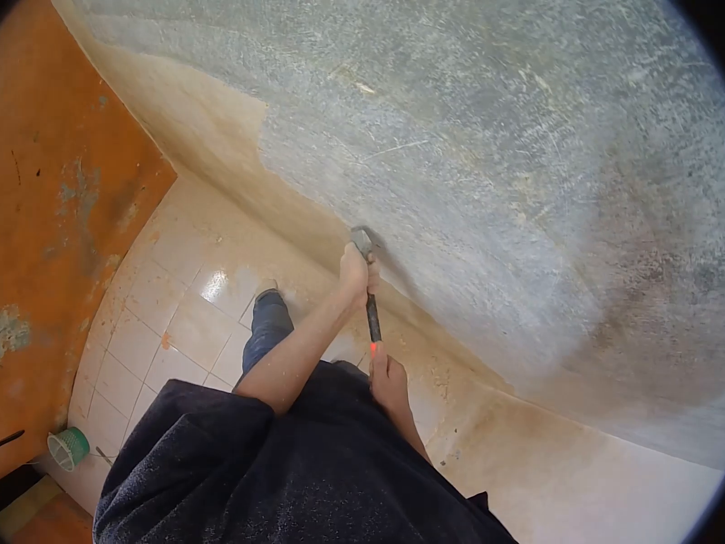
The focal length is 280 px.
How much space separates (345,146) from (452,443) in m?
1.58

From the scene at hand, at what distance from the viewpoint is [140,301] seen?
1.15m

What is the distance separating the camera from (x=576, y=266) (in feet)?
0.66

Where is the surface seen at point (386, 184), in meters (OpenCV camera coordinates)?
(0.029, -0.101, 0.311)

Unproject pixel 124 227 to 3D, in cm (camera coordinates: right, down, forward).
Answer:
(-121.1, -24.3, 103.1)

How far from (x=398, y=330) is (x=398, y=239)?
1.07m

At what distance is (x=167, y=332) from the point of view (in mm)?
1172

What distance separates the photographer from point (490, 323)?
507 millimetres

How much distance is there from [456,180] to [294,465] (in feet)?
0.92

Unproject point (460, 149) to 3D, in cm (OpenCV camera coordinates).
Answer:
(7.6, -9.3, 18.9)

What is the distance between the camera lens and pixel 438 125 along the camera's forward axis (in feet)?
0.59

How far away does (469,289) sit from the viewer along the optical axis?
0.44 meters

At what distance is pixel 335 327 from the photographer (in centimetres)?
42.3

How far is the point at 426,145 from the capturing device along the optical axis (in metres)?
0.21

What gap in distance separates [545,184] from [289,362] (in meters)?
0.35

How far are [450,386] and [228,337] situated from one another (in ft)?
4.20

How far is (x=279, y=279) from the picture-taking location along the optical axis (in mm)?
1297

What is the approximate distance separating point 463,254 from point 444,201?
0.348 feet
